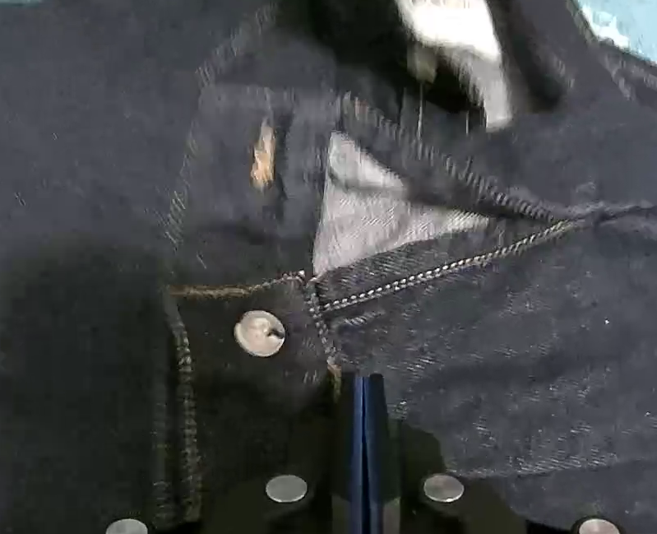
Depth order question: does the spot at column 472, row 139 come after the spot at column 209, row 483 going away from the camera? Yes or no?
Yes

Compute the depth of the spot at column 57, row 416 in camera coordinates. (in cm) Leave out the unit.
11.2

the camera and the spot at column 636, row 308 more than 8 cm apart? Yes or no?
Yes

Who's farther from the camera here, the spot at column 426, row 223 or the spot at column 229, row 412?
spot at column 426, row 223

Report the depth value at the spot at column 321, row 497. (in cm) Leave out the unit.
8.1

What distance is there between the spot at column 472, row 139 and the spot at column 209, row 483, in cm? Leave out the unit.
13.6

